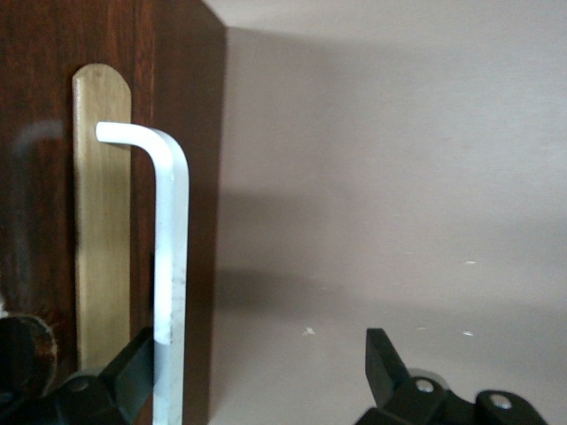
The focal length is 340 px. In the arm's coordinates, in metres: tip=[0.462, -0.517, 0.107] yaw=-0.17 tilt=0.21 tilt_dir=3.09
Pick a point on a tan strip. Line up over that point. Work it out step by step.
Tan strip: pixel (102, 222)
Spot straight below the gripper: (303, 276)
Error right in the picture ≈ -0.064 m
Error up in the picture ≈ 0.063 m
Picture right, in the arm's axes = (cos(yaw), sin(yaw)) = (cos(-0.17), sin(-0.17)) = (0.986, -0.169)
Picture up, in the arm's axes = (-sin(yaw), cos(yaw)) = (0.169, 0.986)
Move = error right × picture right + error up × picture up = -0.064 × (0.986, -0.169) + 0.063 × (0.169, 0.986) = (-0.052, 0.073) m
Goal = tip + move = (0.462, -0.517) + (-0.052, 0.073) = (0.410, -0.444) m
Length of the move = √((-0.052)² + 0.073²) = 0.090 m
Lined up to begin with (within 0.02 m)? 0.090 ≥ 0.02, so no
